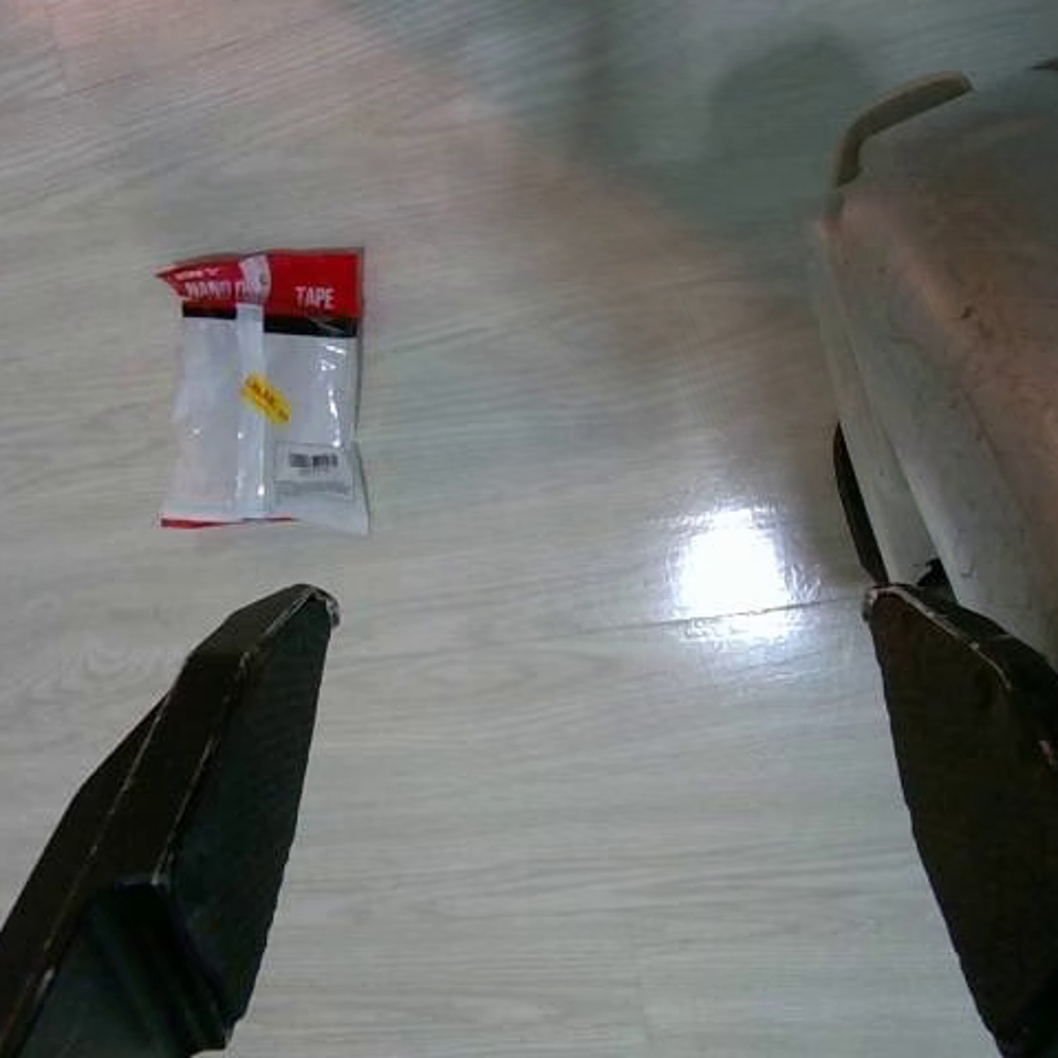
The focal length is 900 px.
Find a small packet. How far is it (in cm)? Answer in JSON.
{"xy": [270, 320], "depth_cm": 51.0}
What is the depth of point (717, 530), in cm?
51.3
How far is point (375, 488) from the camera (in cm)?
53.3
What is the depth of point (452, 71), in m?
0.48
